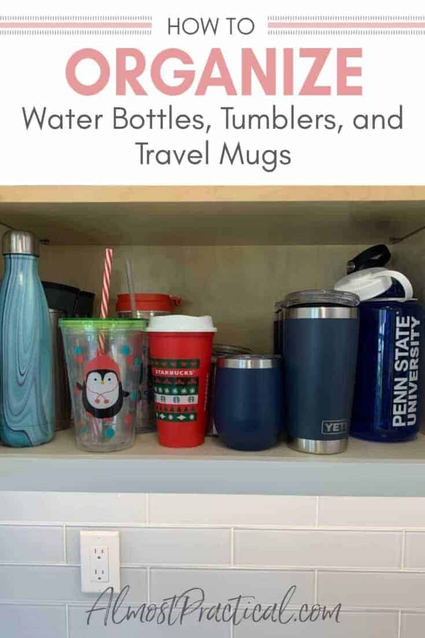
Query: Find the difference in distance from the camera, point (231, 310) versus the clear plastic tumbler @ (104, 380).
Result: Point (231, 310) is farther from the camera than the clear plastic tumbler @ (104, 380) by 189 mm.
Query: I need to know: is the red and white striped straw @ (106, 293) over 2000 mm from the camera?
Result: no
Query: What's the range from the camera to the green tumbler lid @ (104, 323)?
Result: The range from the camera to the green tumbler lid @ (104, 323) is 769 mm.
Query: How far would I have to move to get from the green tumbler lid @ (104, 323) to the white plastic lid @ (373, 282) in a straight line?
Result: distance from the green tumbler lid @ (104, 323) to the white plastic lid @ (373, 282) is roughly 305 mm
Query: distance the navy stainless tumbler @ (319, 368) and the red starbucks cup @ (180, 377)
Result: A string stretched from the navy stainless tumbler @ (319, 368) to the red starbucks cup @ (180, 377) would measure 150 mm.
